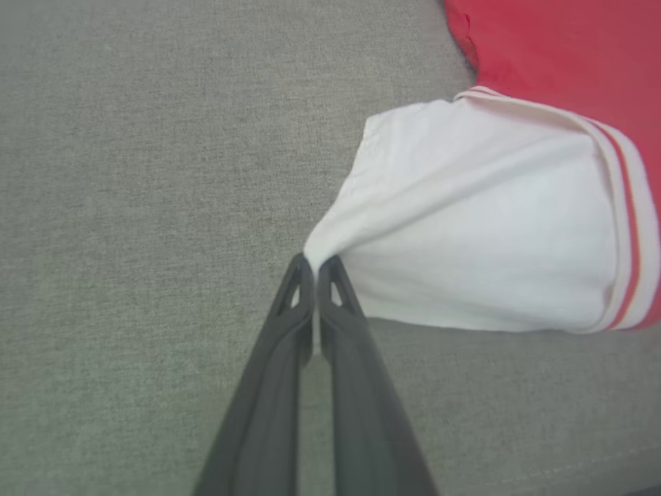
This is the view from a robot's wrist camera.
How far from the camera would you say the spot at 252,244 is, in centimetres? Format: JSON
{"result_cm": 14.9}
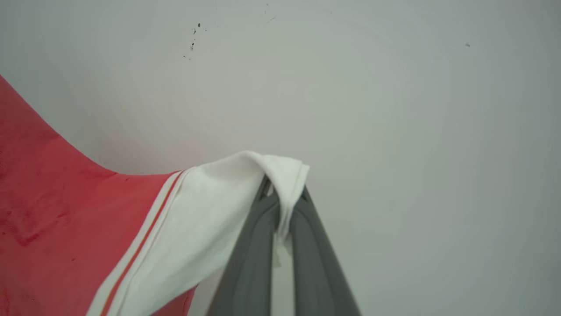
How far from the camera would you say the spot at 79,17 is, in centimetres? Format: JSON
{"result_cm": 29.3}
